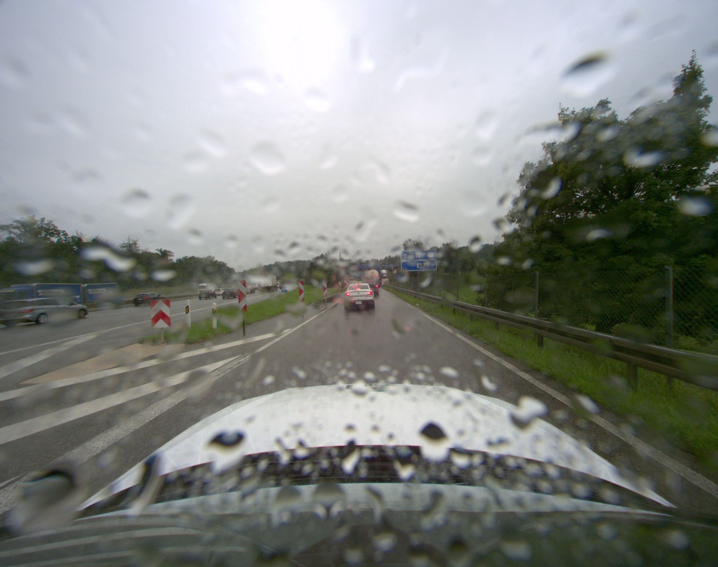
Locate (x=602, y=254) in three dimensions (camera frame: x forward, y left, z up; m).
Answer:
(7.84, -6.95, 0.80)

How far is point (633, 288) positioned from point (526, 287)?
2.34 meters

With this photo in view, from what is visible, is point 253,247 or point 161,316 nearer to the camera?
point 161,316

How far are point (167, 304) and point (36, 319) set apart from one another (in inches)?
667

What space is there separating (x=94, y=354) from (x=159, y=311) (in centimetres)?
152

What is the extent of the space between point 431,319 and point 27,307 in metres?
22.7

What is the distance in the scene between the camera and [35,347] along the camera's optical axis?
768 cm

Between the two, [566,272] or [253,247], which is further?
[253,247]

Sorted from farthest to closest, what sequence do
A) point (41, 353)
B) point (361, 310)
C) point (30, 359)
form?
1. point (361, 310)
2. point (41, 353)
3. point (30, 359)

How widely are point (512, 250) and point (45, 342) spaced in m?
15.2

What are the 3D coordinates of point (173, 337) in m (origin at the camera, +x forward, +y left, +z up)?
(7.33, 5.20, -1.49)

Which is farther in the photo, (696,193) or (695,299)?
(696,193)

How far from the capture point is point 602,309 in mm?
6624

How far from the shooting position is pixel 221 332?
8.58m

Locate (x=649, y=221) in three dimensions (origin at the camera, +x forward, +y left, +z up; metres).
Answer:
(6.31, -6.71, 1.40)

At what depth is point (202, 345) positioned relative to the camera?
24.4 feet

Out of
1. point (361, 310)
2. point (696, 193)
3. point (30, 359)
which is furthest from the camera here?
point (361, 310)

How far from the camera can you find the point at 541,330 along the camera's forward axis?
5.09 m

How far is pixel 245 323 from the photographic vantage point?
35.8 ft

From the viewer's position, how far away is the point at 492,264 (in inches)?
413

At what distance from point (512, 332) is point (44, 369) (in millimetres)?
10362

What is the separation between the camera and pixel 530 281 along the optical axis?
27.5ft

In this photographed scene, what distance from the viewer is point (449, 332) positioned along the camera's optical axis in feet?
26.1
